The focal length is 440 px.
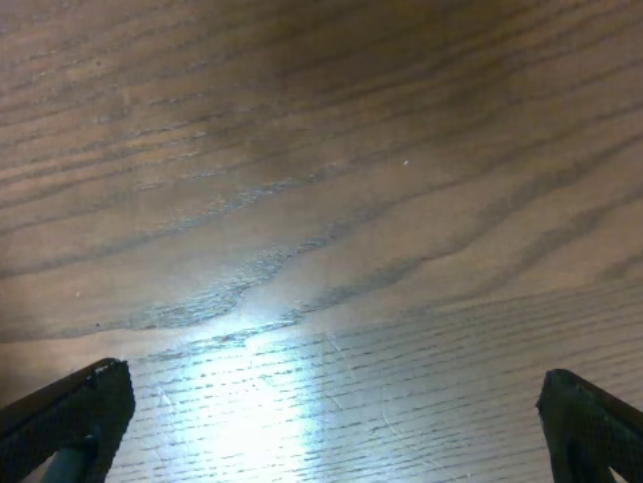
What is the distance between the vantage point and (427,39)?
153 mm

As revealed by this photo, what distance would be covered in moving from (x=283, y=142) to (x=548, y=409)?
0.120 m

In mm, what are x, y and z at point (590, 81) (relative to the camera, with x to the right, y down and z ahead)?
(97, -58, 153)

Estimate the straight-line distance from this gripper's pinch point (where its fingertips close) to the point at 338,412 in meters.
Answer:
0.098

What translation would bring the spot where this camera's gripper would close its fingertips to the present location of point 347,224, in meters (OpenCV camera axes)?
(0.008, -0.041, 0.073)

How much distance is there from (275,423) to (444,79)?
15.4cm

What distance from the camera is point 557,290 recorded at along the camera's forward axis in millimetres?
169

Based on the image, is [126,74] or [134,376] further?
[134,376]

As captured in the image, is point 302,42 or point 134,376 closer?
point 302,42

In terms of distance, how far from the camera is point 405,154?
0.531ft

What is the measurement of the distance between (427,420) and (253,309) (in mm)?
88

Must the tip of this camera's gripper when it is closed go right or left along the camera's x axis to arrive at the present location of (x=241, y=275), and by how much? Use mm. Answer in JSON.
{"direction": "left", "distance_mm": 34}

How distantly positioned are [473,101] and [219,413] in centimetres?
16.2

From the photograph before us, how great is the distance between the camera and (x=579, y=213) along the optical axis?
16.3 cm

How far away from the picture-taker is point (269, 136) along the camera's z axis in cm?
16.3

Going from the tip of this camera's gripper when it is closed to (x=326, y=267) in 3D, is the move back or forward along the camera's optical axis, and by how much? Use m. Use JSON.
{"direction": "forward", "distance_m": 0.077}

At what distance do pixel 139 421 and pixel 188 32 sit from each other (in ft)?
0.523

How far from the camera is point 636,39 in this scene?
150 millimetres

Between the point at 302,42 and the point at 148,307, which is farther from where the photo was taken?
the point at 148,307

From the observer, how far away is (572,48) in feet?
0.497

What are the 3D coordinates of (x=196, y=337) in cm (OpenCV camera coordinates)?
(-5.1, 3.9, 18.0)

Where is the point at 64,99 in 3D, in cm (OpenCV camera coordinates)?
(-9.5, -5.3, 16.3)

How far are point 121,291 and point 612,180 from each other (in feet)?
0.646

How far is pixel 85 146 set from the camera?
166mm

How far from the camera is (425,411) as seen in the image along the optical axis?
0.599ft
